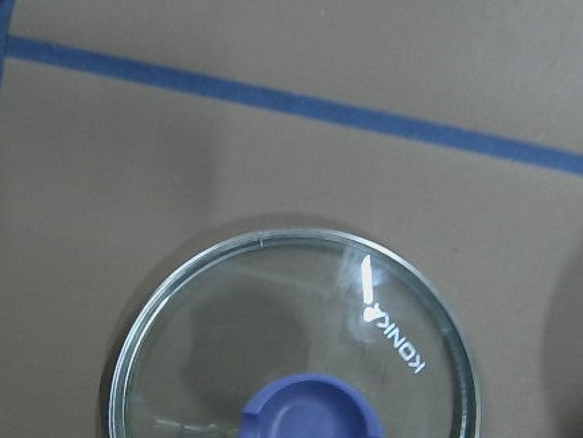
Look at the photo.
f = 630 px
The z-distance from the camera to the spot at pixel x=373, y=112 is 30.0 cm.
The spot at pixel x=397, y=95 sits 30.1 cm from the camera.
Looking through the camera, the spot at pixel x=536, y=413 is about 30.6 cm away.
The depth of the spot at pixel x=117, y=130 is 28.8 cm.
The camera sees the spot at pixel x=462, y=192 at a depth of 30.4 cm.
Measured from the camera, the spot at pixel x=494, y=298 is 30.5 cm away.
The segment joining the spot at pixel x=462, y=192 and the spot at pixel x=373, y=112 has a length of 5.7 cm.
